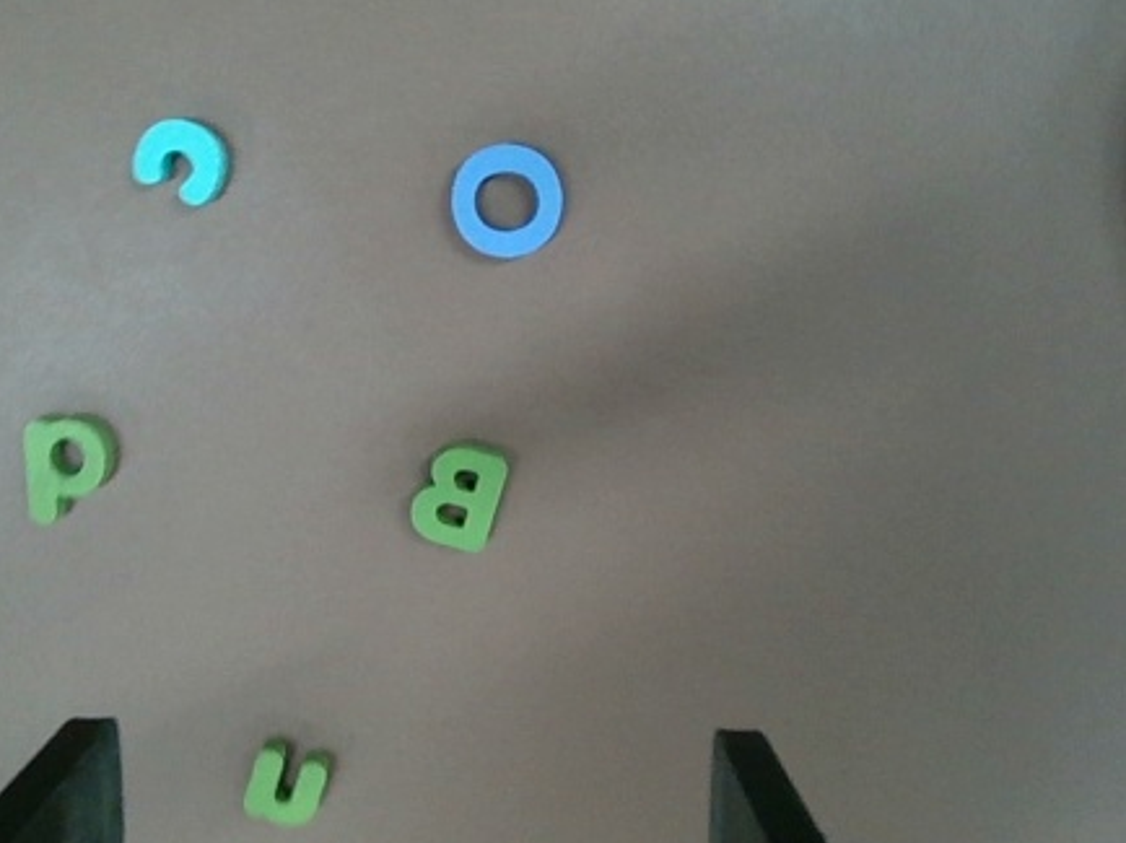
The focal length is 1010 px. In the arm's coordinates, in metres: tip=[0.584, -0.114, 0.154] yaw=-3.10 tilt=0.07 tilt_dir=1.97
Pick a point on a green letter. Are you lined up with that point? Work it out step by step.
Green letter: pixel (452, 514)
Going straight down, the gripper lands at: (435, 527)
Offset right in the picture ≈ 0.005 m
Offset up in the picture ≈ 0.002 m
Picture right, in the arm's axes = (cos(yaw), sin(yaw)) = (cos(-3.10), sin(-3.10)) = (-0.999, -0.042)
Picture up, in the arm's axes = (-sin(yaw), cos(yaw)) = (0.042, -0.999)
Move = offset right * picture right + offset up * picture up = 0.005 * (-0.999, -0.042) + 0.002 * (0.042, -0.999) = (-0.005, -0.002) m
Goal = tip + move = (0.584, -0.114) + (-0.005, -0.002) = (0.579, -0.116) m
Distance to move = sqrt((-0.005)^2 + (-0.002)^2) = 0.005 m
Lined up (within 0.02 m)? 0.005 < 0.02, so yes
